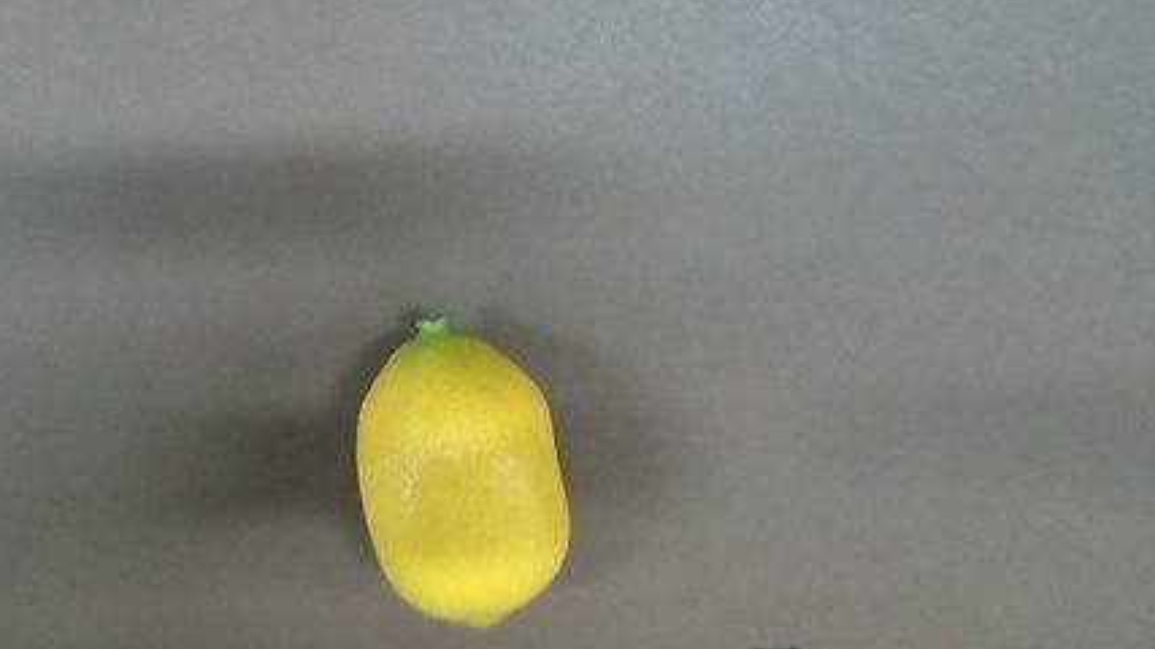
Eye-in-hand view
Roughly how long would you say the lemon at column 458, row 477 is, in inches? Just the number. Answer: 3.7
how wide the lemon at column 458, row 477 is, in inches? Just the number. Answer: 2.3
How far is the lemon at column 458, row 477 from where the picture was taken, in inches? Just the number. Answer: 11.4
